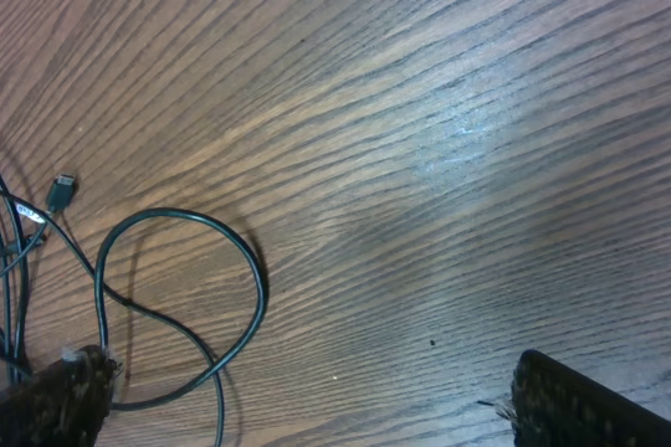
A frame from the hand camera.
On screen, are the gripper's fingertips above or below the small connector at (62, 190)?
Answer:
below
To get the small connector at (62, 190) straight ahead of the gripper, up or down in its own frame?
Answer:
down
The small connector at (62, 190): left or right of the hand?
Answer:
left
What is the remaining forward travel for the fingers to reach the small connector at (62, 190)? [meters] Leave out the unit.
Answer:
0.179
